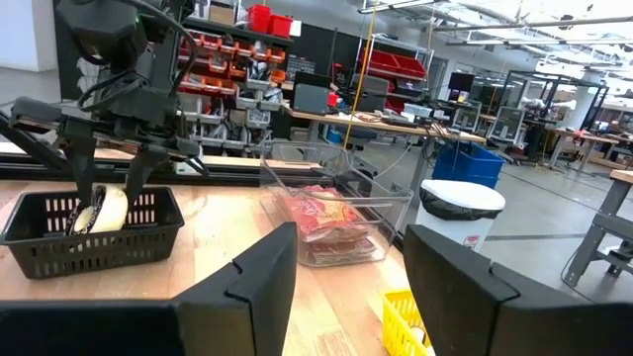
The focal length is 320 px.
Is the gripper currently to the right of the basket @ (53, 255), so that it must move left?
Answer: yes
